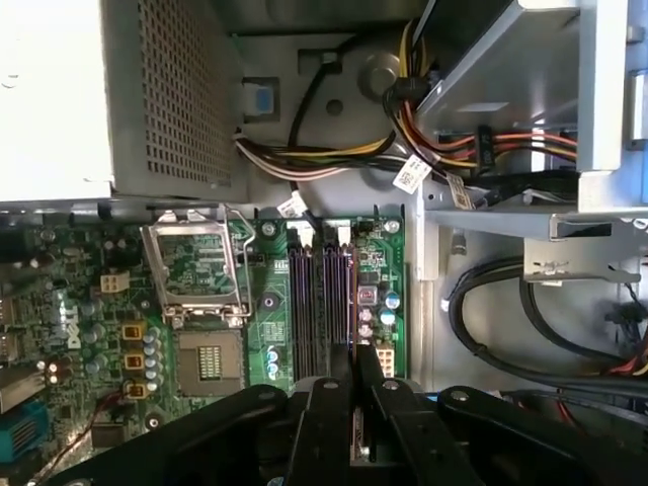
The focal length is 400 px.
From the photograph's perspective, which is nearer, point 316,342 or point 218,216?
point 218,216

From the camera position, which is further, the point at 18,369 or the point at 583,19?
the point at 18,369

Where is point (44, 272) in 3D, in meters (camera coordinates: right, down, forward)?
(-0.170, 0.015, 0.239)

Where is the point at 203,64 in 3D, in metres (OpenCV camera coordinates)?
(-0.050, -0.075, 0.163)

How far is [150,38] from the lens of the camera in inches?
4.41

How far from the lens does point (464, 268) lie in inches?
9.81

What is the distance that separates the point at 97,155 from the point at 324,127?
0.537 ft

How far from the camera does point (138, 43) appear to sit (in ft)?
0.34

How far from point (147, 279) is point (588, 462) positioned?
0.23 metres

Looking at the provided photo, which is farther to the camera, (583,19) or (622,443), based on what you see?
(622,443)

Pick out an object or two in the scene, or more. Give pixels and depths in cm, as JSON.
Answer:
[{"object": "grey power supply", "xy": [101, 92], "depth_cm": 9.0}, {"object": "open processor socket", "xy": [196, 274], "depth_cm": 23.8}]

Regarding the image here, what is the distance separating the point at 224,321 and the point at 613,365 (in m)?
0.23

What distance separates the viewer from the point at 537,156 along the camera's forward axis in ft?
0.76

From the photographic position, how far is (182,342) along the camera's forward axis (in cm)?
24.0

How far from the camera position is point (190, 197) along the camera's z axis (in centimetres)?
14.6

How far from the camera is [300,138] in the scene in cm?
23.8

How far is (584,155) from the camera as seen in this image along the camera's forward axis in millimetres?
86

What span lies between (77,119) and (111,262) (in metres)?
0.17
